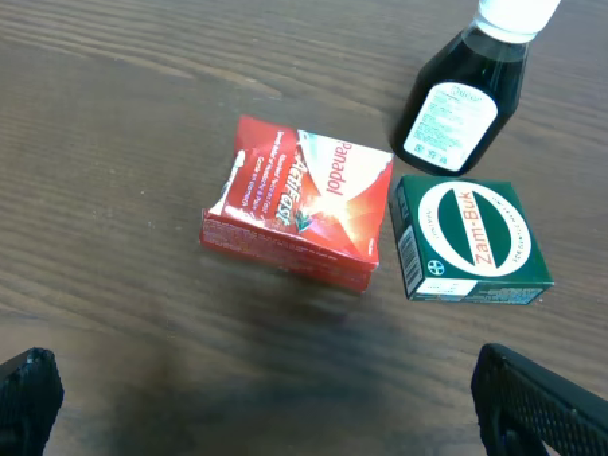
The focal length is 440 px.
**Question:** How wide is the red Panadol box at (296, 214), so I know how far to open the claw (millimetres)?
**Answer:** About 75 mm, judging by the image.

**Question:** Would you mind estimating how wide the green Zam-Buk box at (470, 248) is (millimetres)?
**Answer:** Looks like 66 mm.

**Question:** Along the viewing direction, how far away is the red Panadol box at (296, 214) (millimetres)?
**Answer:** It's roughly 207 mm from the lens.

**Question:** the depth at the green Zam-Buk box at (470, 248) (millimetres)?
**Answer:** It's 211 mm away.

